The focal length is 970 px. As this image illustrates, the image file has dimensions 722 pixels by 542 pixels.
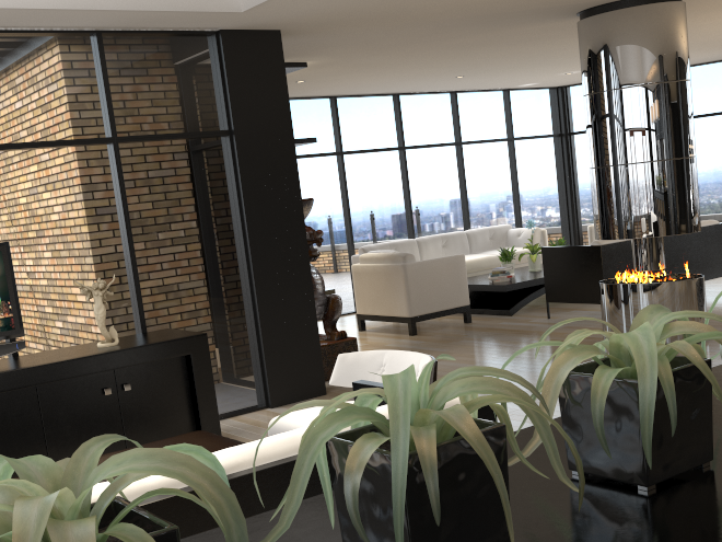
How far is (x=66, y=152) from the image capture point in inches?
253

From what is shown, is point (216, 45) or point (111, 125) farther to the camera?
point (216, 45)

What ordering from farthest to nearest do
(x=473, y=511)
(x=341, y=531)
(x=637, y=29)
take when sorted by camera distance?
(x=637, y=29), (x=341, y=531), (x=473, y=511)

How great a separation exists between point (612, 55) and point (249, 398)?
3.86 m

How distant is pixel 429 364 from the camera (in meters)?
1.05

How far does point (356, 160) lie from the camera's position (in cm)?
1248

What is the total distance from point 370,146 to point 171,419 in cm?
714

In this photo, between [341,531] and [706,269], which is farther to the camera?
[706,269]

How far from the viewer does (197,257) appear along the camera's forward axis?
6938 millimetres

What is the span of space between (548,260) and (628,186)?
7.39 feet

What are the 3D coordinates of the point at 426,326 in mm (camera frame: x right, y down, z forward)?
(707, 607, 10427)

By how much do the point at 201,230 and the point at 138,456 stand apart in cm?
619

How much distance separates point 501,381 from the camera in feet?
3.59

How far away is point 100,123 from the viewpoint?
6.56 metres

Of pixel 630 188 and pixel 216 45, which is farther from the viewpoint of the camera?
pixel 630 188

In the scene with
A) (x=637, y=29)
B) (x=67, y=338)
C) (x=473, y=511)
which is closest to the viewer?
(x=473, y=511)

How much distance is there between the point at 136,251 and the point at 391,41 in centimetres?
302

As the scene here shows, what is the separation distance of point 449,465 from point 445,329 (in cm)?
913

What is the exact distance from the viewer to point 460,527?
3.37 feet

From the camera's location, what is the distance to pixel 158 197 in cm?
678

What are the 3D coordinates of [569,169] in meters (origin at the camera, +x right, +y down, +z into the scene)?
(3.13, -1.52, 14.49)

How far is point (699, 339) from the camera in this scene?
124 centimetres

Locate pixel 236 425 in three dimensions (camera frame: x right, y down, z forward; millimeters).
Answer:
(-867, 1080, 6738)
